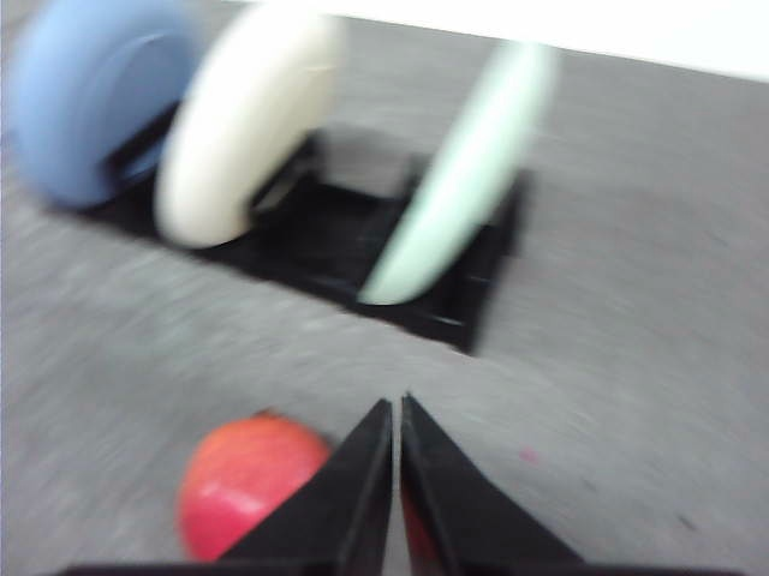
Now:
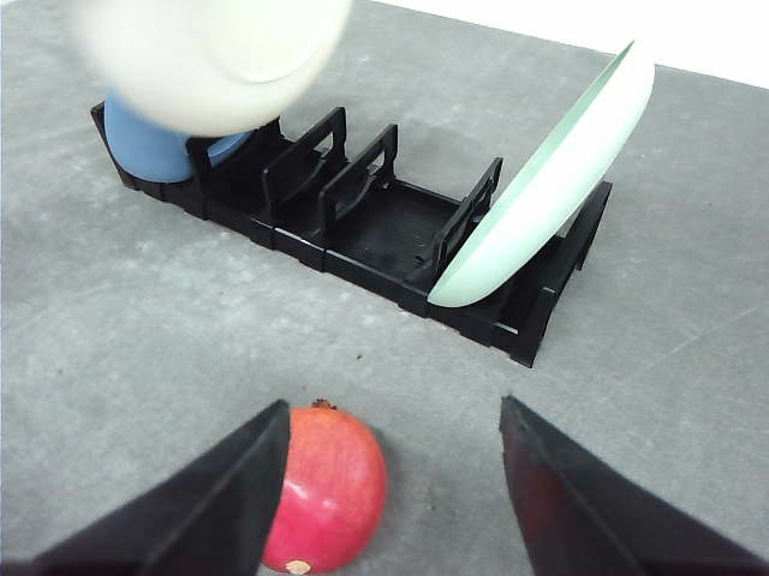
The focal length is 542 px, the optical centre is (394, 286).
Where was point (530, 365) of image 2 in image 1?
[473, 354]
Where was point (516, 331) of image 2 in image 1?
[456, 322]
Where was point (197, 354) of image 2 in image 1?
[135, 378]
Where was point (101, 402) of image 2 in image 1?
[36, 437]
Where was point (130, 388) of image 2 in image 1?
[66, 419]
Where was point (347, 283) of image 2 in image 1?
[288, 290]
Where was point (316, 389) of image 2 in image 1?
[260, 400]
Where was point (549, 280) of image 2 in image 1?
[482, 269]
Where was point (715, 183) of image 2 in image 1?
[637, 162]
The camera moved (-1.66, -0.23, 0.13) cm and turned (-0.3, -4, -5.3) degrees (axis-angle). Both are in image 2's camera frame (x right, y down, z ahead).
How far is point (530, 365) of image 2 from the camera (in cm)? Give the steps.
Same point in image 1: (473, 354)
Lens distortion: small
Without the rotation = (473, 354) rotated by (0.3, 4, 5.3) degrees = (505, 361)
Disparity in x = 505 - 530 = -25 px
Pixels from centre = 505 - 394 = 111 px
Depth = (focal length * move right - pixels from centre * move ahead) / disparity = (542 * (-1.66) - 111 * 0.13) / (-25) = (-899.72 - 14.43) / (-25) = -914.15 / (-25) = 36.6 cm
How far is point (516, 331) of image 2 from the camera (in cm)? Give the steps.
Same point in image 1: (456, 322)
Lens distortion: small
Without the rotation = (456, 322) rotated by (0.3, 4, 5.3) degrees = (491, 327)
Disparity in x = 491 - 516 = -25 px
Pixels from centre = 491 - 394 = 97 px
Depth = (focal length * move right - pixels from centre * move ahead) / disparity = (542 * (-1.66) - 97 * 0.13) / (-25) = (-899.72 - 12.61) / (-25) = -912.33 / (-25) = 36.5 cm
